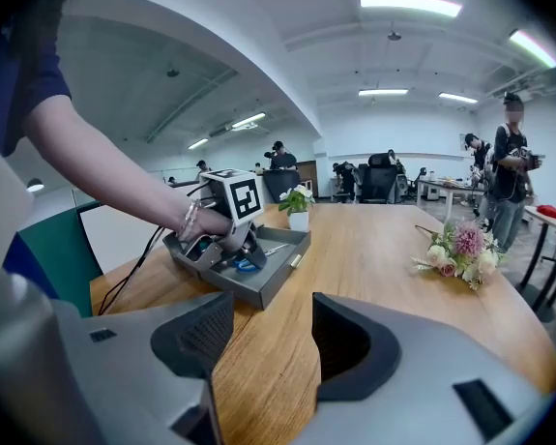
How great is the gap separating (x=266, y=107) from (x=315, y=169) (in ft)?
8.433

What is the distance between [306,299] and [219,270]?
0.191m

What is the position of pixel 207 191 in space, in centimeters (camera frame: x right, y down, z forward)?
(-11.2, -5.0, 21.6)

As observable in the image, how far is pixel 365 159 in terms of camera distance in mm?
3975

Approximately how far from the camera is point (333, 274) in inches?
10.47

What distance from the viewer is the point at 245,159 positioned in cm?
539.5

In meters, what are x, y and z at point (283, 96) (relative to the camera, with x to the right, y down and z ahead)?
(0.102, -1.851, 1.760)

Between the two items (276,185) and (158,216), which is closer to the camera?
(158,216)

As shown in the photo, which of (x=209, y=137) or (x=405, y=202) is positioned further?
(x=209, y=137)

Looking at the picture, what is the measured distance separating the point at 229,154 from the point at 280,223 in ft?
19.716

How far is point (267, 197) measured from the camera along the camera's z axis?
1.172 metres

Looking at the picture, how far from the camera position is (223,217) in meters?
0.205

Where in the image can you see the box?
(261, 285)

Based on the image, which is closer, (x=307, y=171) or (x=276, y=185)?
(x=276, y=185)

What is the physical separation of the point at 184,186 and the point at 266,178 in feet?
2.201

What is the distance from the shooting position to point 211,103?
311.3 cm

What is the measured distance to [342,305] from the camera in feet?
0.266

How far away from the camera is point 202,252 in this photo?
7.48 inches
